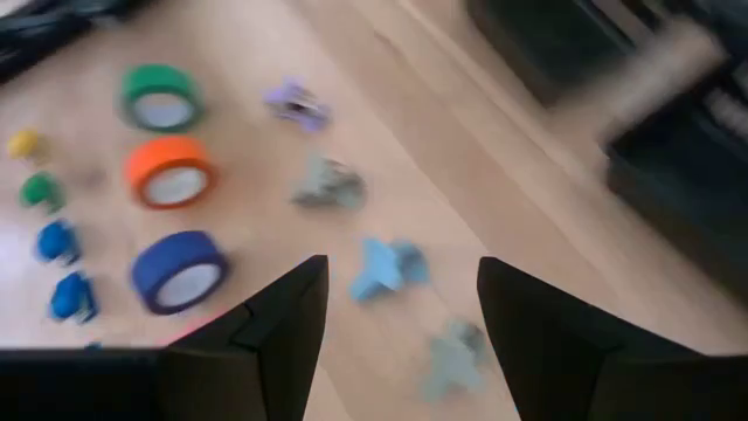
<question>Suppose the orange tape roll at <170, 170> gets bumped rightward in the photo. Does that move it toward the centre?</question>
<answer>yes</answer>
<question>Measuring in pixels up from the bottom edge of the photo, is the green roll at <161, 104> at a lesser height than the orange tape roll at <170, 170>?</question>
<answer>no</answer>
